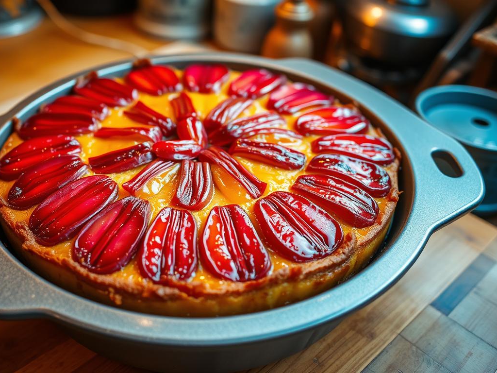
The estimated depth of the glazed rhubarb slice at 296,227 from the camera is 0.347 m.
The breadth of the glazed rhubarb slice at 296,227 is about 0.034 m.
